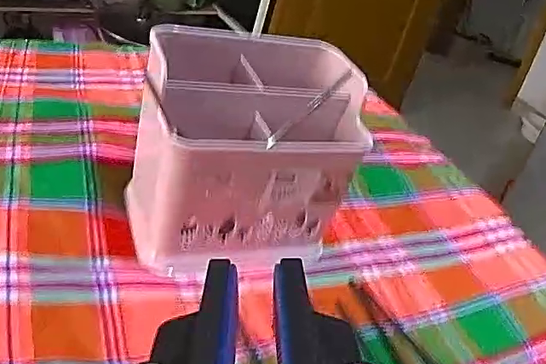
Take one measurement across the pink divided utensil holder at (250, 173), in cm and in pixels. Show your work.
True size: about 16.6 cm
Opposite edges: (237, 257), (265, 35)
Apparent size = sqrt((265 - 237)^2 + (257 - 35)^2) = 224 px
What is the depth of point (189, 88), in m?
0.33
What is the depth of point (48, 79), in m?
0.54
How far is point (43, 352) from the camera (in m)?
0.27
